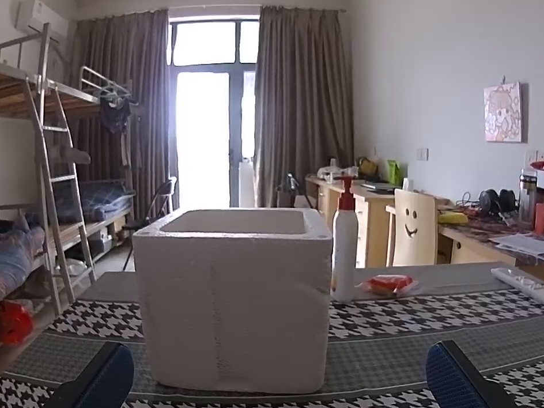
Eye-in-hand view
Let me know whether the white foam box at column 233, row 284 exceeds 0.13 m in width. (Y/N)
Y
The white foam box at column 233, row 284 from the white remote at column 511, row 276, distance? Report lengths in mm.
600 mm
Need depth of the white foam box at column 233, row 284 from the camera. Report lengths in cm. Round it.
31 cm
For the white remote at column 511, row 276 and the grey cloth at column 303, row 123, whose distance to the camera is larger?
the grey cloth
